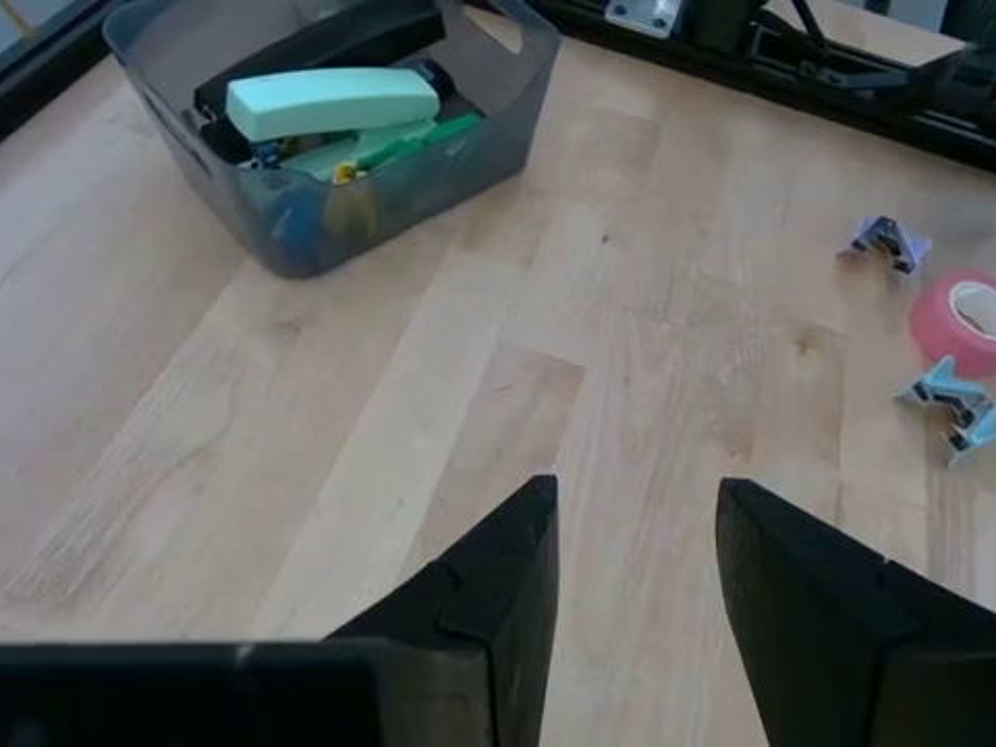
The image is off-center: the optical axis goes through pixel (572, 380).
Question: State the position of the pink tape roll relative to the fingertips of the gripper as x, y, z values in cm, with the camera axes being x right, y down, z forward.
Answer: (22.1, -5.3, 27.7)

